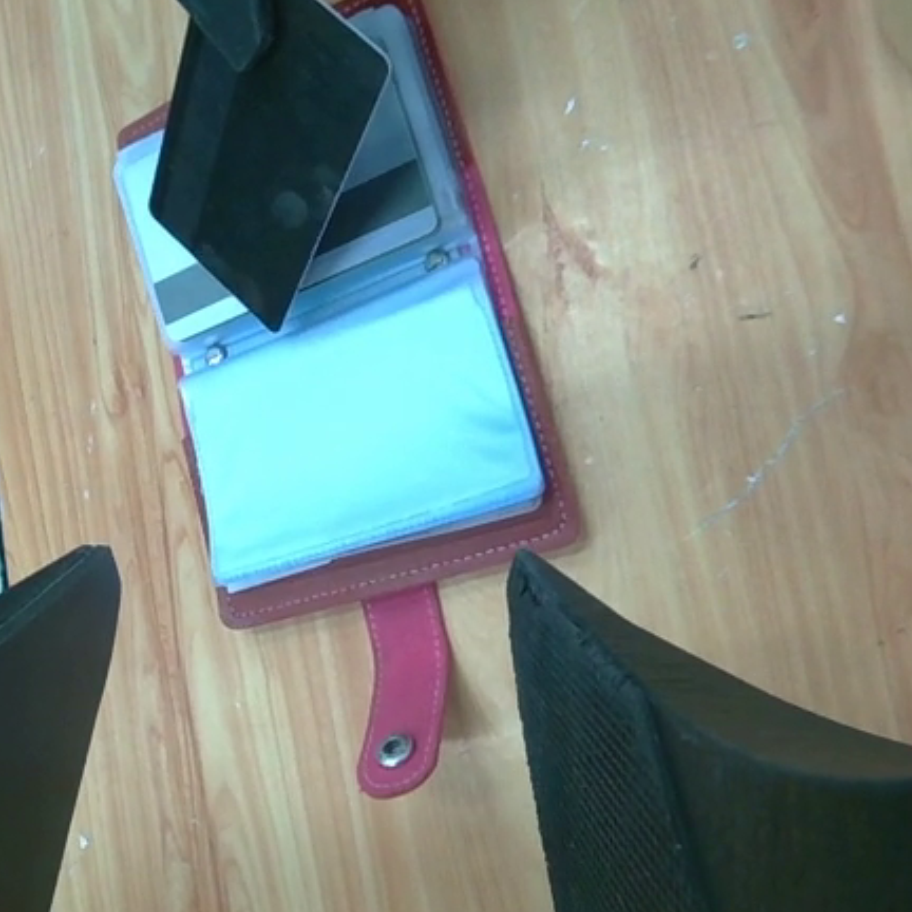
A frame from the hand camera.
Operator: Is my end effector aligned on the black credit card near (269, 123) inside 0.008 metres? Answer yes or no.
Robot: no
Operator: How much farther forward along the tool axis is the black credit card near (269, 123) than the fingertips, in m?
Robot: 0.110 metres
